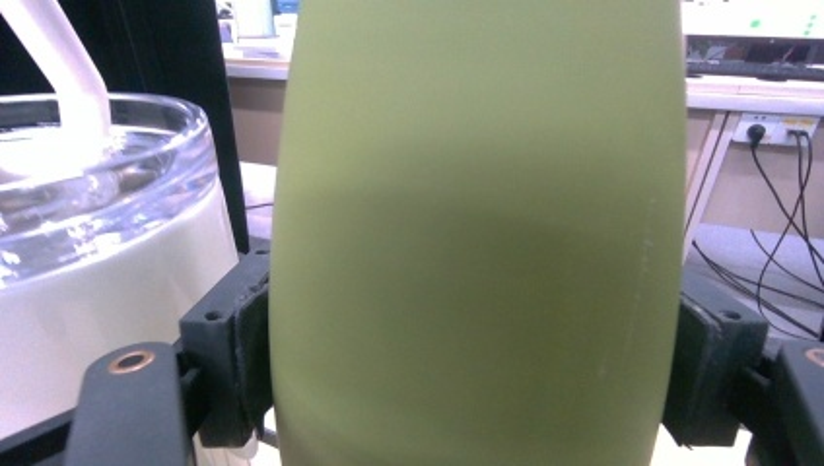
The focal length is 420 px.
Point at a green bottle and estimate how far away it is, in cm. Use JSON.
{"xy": [477, 241], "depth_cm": 5.4}
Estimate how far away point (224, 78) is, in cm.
130.6
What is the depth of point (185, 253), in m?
0.098
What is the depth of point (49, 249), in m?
0.082
